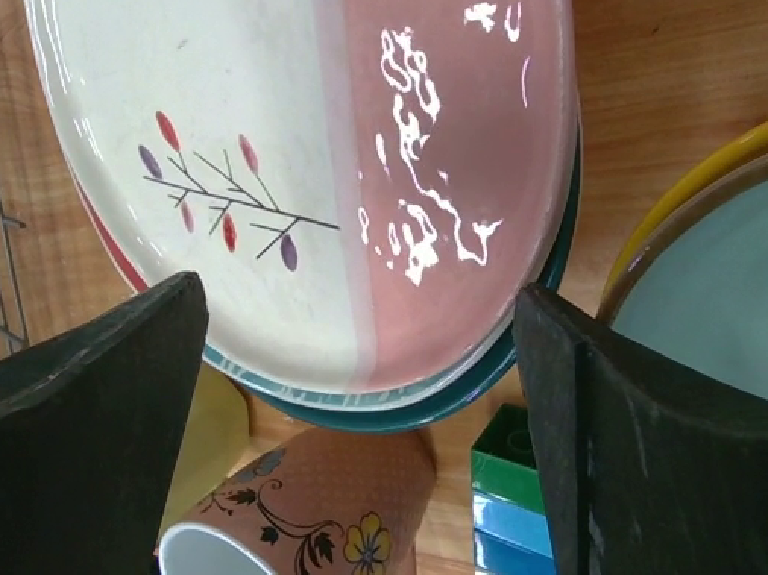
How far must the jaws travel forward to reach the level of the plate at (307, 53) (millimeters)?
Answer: 60
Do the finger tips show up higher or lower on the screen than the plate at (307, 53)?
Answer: Lower
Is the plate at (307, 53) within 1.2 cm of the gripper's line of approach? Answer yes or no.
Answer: No
